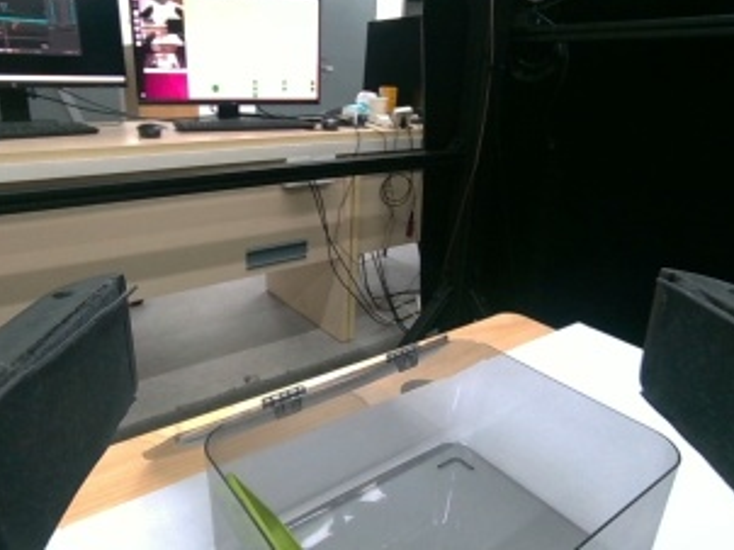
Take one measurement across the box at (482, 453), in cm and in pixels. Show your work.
Real size ≈ 26.7 cm
Opposite edges: (207, 453), (676, 453)
Size in the image = 676 - 207 = 469 px
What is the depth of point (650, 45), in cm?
120.1
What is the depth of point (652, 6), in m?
1.156
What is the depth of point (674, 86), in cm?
117.2
